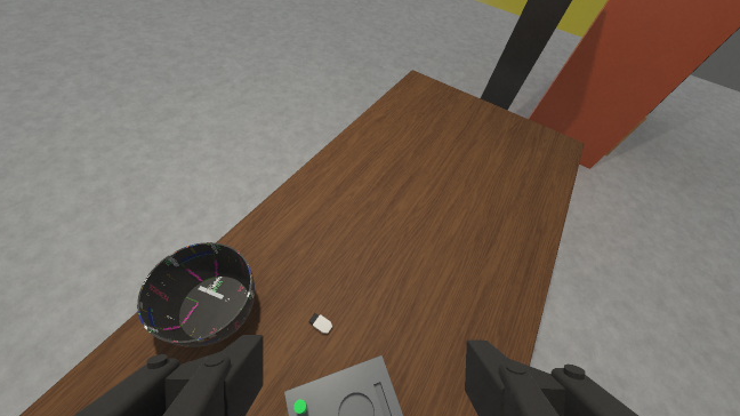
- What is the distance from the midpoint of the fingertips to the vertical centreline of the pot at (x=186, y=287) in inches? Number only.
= 8.7
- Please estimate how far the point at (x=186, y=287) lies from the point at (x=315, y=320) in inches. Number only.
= 7.8
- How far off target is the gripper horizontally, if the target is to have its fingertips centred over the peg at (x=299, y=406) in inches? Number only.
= 1.6
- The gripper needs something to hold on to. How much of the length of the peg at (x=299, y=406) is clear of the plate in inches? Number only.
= 1.5
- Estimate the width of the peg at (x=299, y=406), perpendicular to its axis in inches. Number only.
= 0.5
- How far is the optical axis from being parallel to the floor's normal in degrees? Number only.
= 38
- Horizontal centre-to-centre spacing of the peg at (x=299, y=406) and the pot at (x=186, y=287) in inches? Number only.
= 7.5
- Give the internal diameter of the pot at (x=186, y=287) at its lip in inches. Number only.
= 5.0
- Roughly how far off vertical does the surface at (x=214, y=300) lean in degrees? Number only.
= 90
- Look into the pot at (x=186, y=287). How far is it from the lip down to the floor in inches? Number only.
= 3.0
